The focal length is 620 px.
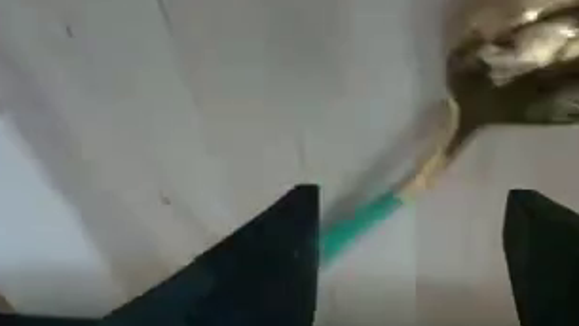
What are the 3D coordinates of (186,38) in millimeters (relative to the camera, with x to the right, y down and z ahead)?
(-21, -26, 127)

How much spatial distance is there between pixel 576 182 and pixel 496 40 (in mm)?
49

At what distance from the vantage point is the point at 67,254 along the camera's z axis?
8.05 inches

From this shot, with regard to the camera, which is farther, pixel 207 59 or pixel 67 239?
pixel 67 239

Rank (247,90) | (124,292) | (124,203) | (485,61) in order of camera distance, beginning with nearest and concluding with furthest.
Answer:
(485,61)
(247,90)
(124,203)
(124,292)

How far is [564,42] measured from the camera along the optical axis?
0.104m

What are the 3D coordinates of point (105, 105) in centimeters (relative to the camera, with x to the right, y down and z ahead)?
(-4.2, -1.4, 14.7)

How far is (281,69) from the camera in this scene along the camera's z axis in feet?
0.422

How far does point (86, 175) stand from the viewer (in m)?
0.170

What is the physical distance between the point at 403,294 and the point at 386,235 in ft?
0.101

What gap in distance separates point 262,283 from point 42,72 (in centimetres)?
9.5

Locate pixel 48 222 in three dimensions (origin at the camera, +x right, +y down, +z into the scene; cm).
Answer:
(-7.0, 1.7, 19.2)

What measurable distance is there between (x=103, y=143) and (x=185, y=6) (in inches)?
2.05

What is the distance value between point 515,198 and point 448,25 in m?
0.036

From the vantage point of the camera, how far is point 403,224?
0.531 ft

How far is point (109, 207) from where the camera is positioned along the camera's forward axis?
180 mm

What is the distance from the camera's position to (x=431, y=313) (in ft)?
0.635

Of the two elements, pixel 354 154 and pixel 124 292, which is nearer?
pixel 354 154

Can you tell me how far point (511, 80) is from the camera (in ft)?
0.370

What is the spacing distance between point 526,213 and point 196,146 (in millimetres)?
86

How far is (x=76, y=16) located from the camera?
0.420ft

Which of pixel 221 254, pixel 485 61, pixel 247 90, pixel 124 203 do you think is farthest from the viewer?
pixel 124 203

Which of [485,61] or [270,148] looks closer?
[485,61]
